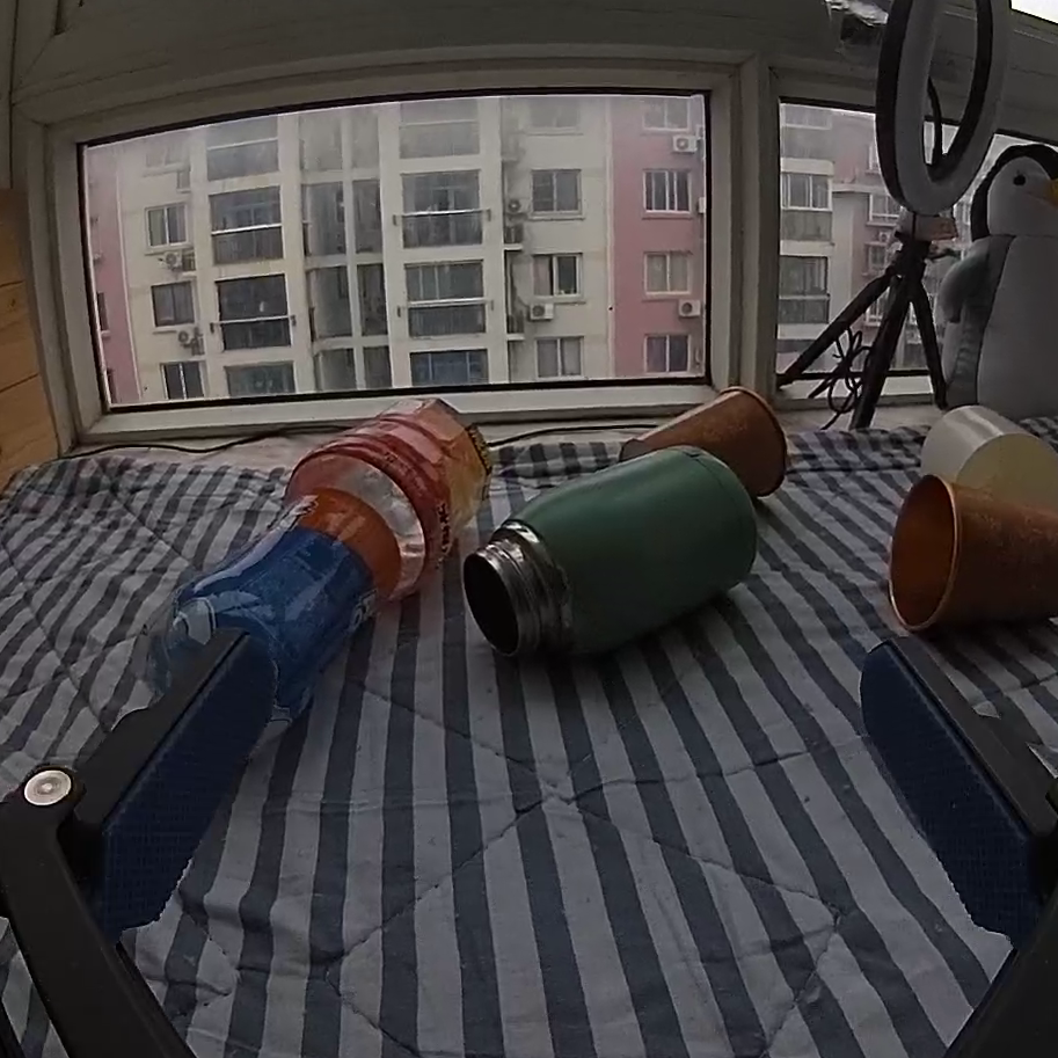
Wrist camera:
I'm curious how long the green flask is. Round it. 14 cm
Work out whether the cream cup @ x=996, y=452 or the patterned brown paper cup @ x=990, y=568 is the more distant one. the cream cup
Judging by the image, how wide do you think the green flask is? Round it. 7 cm
